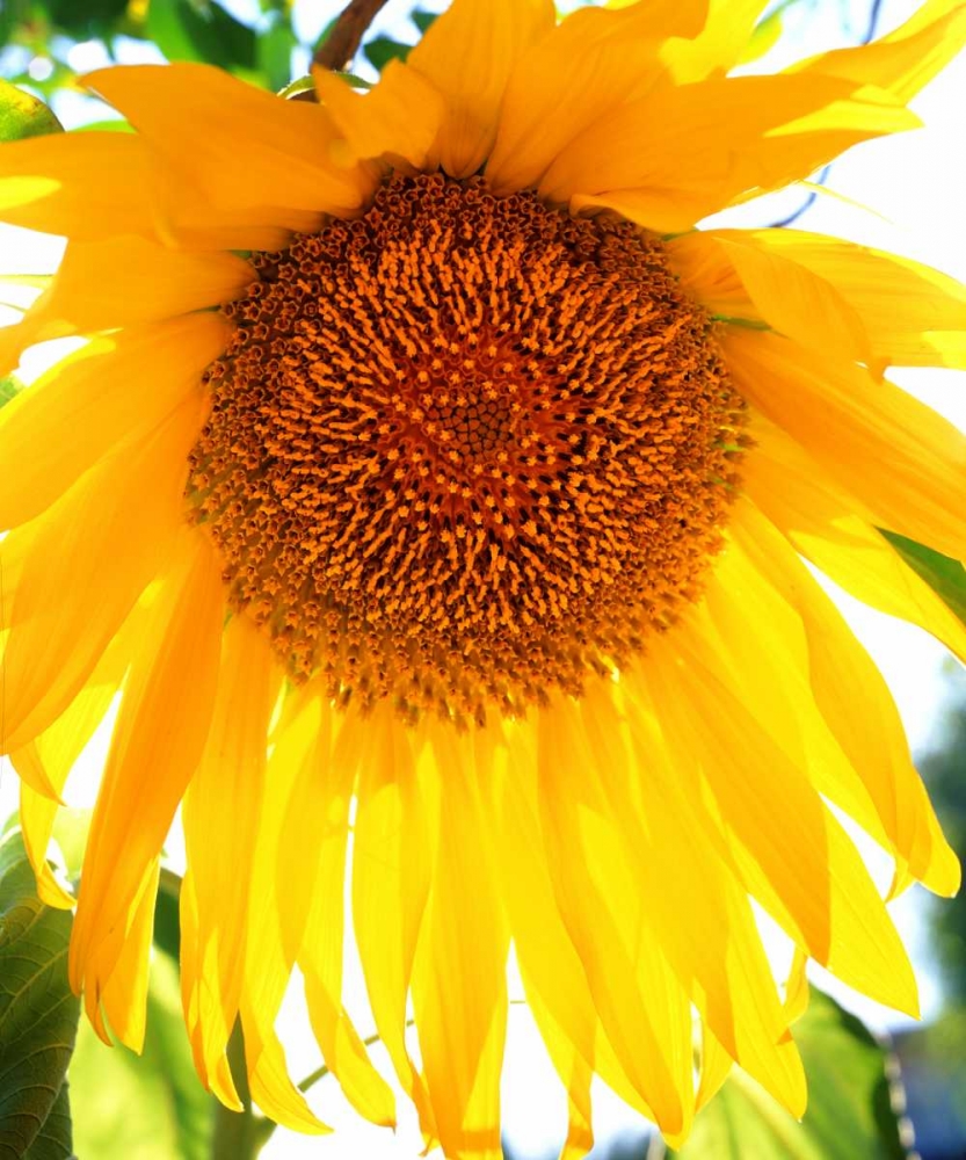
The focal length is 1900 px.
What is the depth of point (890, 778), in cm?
38.3
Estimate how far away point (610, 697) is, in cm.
43.2
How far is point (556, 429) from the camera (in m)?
0.395
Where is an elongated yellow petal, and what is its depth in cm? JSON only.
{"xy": [149, 751], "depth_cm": 36.9}
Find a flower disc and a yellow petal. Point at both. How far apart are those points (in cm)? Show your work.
Flower disc: at (463, 449), depth ≈ 38.6 cm
Yellow petal: at (227, 831), depth ≈ 38.2 cm
Gap across the image ≈ 9.0 cm
Depth gap = 38.6 - 38.2 = 0.4 cm
Total distance = √(gap across the image² + depth gap²) = √(9.0² + 0.4²) = 9.0 cm
